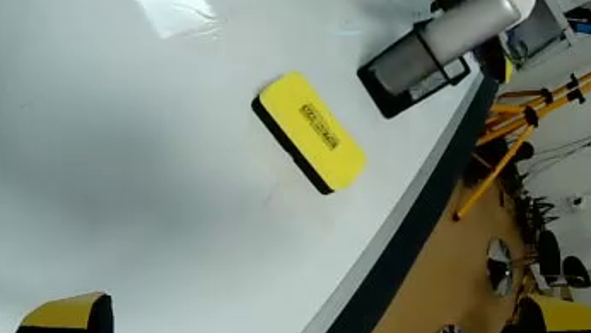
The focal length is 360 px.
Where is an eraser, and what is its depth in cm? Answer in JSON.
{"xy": [313, 132], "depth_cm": 31.2}
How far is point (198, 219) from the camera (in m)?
0.246
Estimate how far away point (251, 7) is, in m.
0.362
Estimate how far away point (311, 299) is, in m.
0.274
